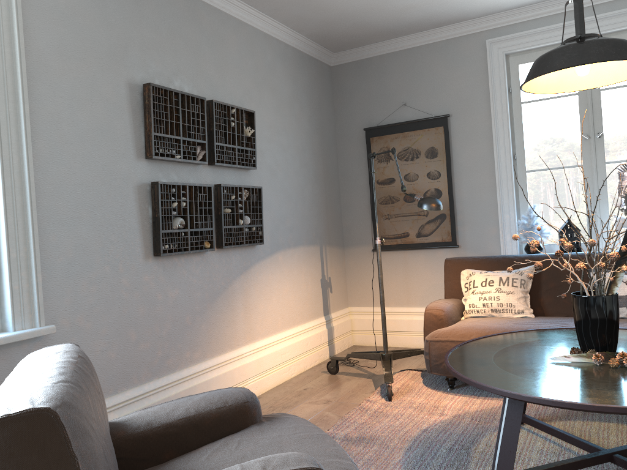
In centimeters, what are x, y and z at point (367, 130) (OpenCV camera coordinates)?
(49, -92, 497)

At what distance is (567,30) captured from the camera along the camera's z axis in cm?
417

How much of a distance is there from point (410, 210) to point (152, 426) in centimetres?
341

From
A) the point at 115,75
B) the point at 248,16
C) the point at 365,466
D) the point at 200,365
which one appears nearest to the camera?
the point at 365,466

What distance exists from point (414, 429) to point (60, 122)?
7.67ft

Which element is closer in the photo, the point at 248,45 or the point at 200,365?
the point at 200,365

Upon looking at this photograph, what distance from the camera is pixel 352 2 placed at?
3935 millimetres

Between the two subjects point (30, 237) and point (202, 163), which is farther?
point (202, 163)

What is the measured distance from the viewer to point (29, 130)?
237 cm

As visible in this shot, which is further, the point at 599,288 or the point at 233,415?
the point at 599,288

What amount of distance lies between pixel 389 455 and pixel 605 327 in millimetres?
1129

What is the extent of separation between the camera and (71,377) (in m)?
1.39

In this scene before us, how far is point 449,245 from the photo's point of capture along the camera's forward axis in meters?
4.65

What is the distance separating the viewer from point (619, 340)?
2558 millimetres

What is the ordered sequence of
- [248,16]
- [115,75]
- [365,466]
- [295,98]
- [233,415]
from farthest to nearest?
[295,98] → [248,16] → [115,75] → [365,466] → [233,415]

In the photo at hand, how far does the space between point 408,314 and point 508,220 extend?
3.92 feet

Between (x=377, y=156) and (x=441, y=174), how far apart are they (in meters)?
0.61

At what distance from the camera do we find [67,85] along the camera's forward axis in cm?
260

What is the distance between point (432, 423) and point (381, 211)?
91.9 inches

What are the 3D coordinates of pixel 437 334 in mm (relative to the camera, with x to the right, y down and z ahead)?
(794, 659, 3475)

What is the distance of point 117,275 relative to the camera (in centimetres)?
280

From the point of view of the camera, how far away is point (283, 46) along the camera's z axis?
441 centimetres

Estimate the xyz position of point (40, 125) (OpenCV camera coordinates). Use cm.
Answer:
(-124, -48, 247)
